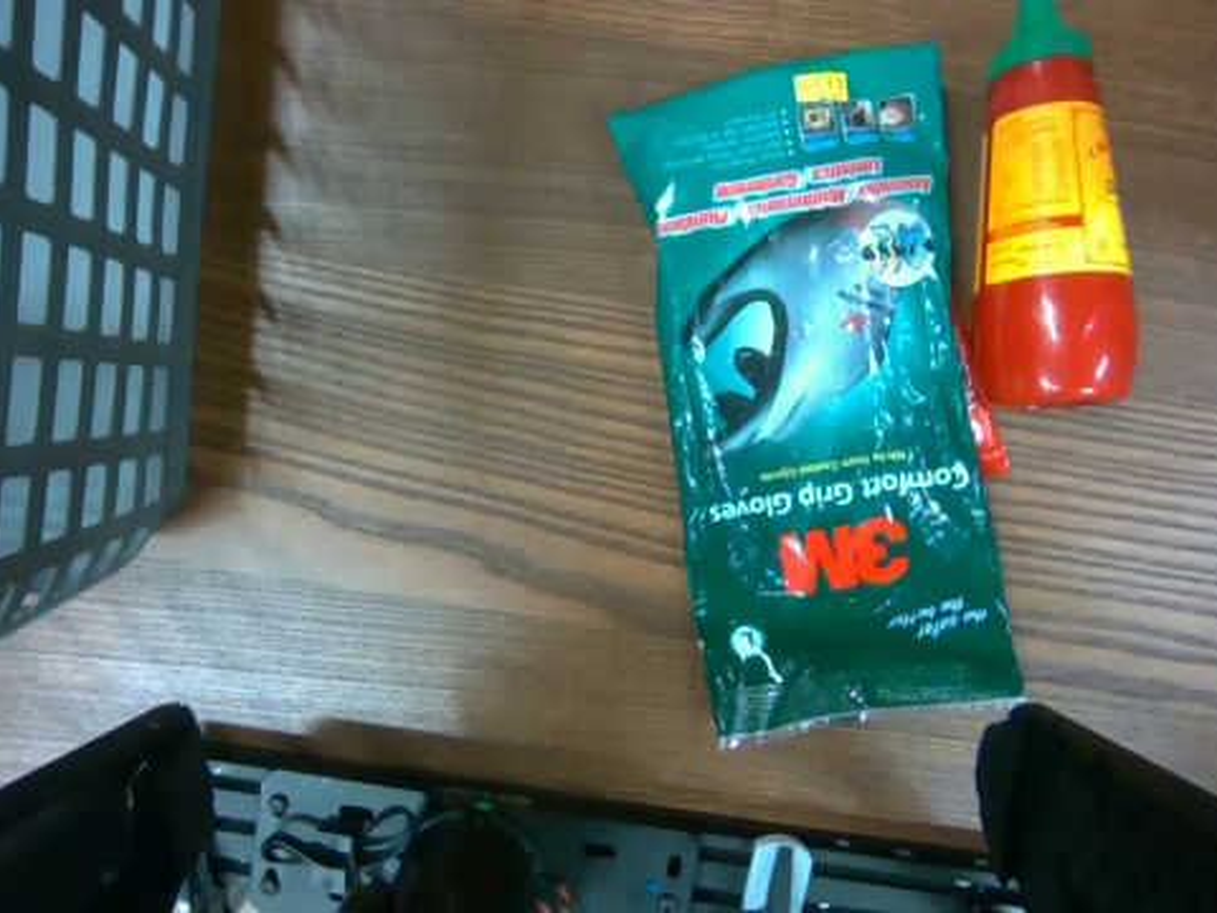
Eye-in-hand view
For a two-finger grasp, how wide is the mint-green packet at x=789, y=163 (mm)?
The mint-green packet at x=789, y=163: about 126 millimeters.
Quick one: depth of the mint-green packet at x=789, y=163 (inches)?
The camera is 13.4 inches from the mint-green packet at x=789, y=163.
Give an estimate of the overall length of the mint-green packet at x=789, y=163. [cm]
Estimated 28.4 centimeters.
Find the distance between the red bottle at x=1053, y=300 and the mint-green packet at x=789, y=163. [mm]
Just about 118 millimeters.
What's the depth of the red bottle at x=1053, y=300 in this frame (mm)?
I'd estimate 323 millimeters.
